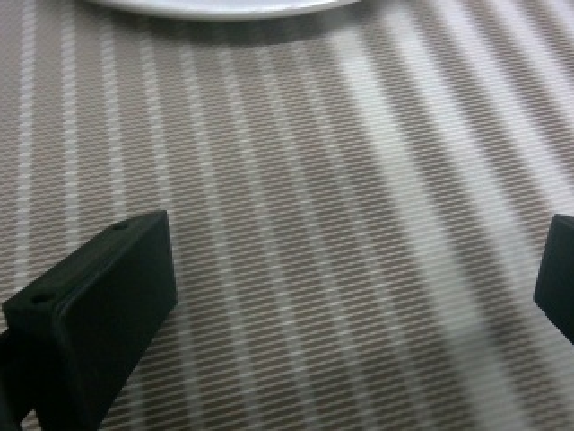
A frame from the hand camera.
(1) Determine the distance from point [232, 361] to point [4, 299]. Report lengths in centimetres.
Solution: 6.0cm
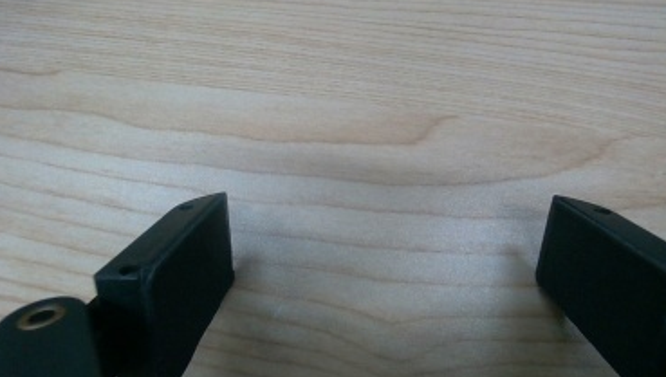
(2) Determine the distance from point [607, 85] to point [441, 186]. Report lengths in centimetres.
Solution: 7.1cm
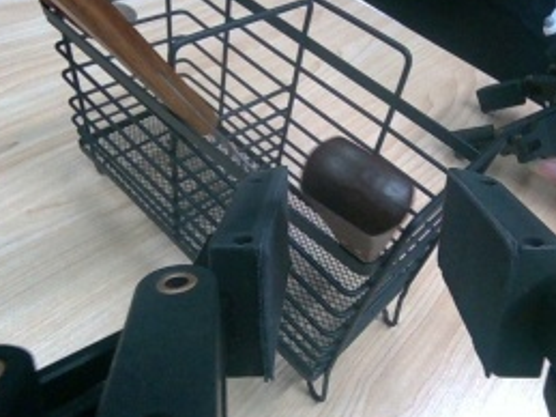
(3) Determine the distance from point [507, 340] to point [391, 351]. Report lengths in centimetres.
Solution: 19.7cm
